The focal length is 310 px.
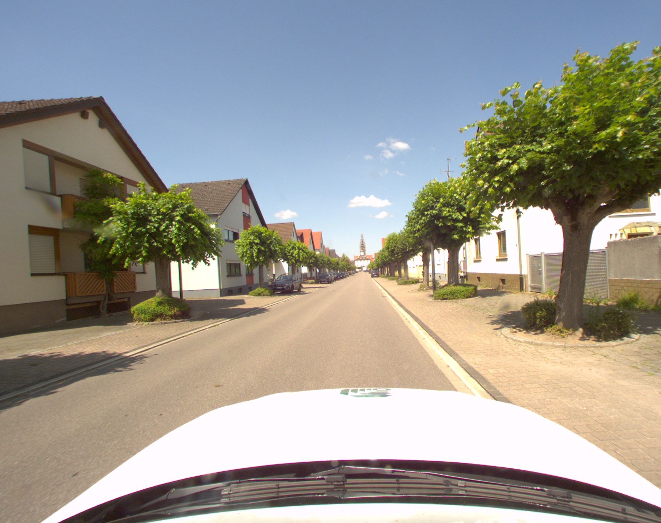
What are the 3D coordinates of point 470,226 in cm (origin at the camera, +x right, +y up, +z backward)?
(555, 135, -1176)

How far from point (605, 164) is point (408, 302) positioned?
10.2 metres

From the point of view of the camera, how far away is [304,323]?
945cm

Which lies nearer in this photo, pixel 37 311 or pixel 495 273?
pixel 37 311

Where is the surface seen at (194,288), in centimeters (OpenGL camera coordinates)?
(-997, -206, -2434)

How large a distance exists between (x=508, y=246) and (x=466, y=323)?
9.01 m

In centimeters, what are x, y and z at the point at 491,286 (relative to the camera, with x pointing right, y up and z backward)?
(913, -137, -1670)

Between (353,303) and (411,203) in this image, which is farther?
(353,303)

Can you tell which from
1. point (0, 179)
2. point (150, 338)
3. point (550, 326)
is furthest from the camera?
point (0, 179)

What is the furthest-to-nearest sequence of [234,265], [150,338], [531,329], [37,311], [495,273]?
[234,265]
[495,273]
[37,311]
[150,338]
[531,329]

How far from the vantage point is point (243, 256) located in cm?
2405

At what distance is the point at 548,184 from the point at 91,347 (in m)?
10.5

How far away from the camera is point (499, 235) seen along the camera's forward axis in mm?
15923

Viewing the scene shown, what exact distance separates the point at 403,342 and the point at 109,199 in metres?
12.1

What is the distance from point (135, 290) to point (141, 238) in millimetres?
5791

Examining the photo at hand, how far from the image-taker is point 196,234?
464 inches

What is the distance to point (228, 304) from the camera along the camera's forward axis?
17.9m

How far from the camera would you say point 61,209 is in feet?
40.7

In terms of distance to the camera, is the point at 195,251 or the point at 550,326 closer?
the point at 550,326

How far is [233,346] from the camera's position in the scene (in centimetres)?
696

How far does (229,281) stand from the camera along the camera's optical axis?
84.2 feet

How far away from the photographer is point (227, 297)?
22.5 metres

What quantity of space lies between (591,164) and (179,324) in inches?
466
